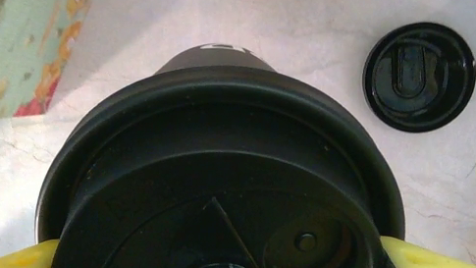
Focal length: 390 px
<question>How wide do my fingers need to spread to hold the black lid at (419, 71) in cm? No need to be exact.</question>
<answer>~9 centimeters.</answer>
